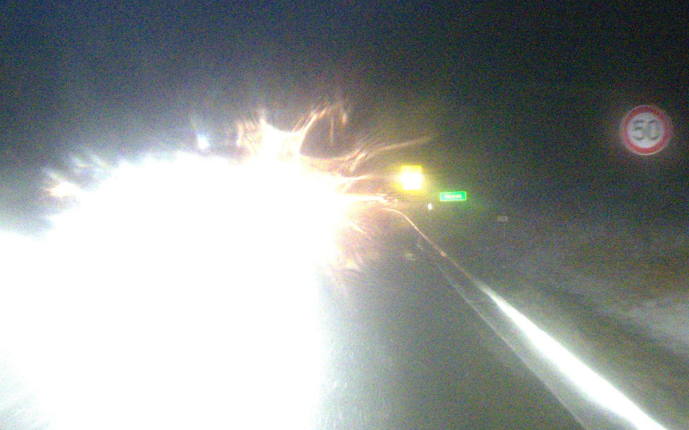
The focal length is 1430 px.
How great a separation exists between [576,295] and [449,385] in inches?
392

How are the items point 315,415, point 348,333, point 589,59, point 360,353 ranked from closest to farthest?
point 315,415, point 360,353, point 348,333, point 589,59

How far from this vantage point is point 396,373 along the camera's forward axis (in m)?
12.5

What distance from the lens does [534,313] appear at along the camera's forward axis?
1755 centimetres

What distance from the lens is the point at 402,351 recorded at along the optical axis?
1396 cm

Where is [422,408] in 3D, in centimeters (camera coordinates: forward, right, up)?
(1019, 56, -137)

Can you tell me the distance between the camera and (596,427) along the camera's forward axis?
372 inches

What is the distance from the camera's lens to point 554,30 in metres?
17.0

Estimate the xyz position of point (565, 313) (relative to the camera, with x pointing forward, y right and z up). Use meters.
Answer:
(16.71, 2.59, -1.14)

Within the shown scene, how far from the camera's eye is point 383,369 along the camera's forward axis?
1260cm

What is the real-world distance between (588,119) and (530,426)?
27.0 feet

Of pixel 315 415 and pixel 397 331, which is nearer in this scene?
pixel 315 415

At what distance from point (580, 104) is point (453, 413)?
778 centimetres

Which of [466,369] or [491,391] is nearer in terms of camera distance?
[491,391]

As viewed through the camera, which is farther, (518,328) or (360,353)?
(518,328)

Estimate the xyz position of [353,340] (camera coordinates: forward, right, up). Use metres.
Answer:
(15.07, 0.09, -1.32)

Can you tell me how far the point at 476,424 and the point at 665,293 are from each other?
154cm

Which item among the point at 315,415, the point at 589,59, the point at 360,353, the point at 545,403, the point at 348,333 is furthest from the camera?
the point at 589,59

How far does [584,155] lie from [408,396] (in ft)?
22.6

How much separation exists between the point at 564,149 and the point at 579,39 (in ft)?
4.35

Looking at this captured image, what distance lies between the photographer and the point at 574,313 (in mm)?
17200

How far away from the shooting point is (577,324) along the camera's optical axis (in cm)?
1643

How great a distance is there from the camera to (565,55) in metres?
17.1
